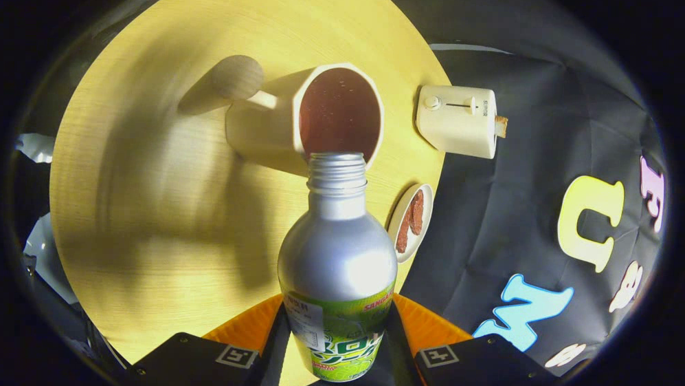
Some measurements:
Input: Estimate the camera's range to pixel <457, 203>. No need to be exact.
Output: 67 centimeters
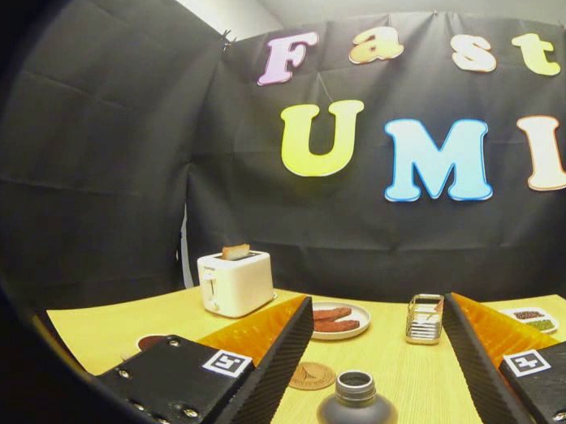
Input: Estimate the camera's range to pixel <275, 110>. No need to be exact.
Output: 104 centimeters
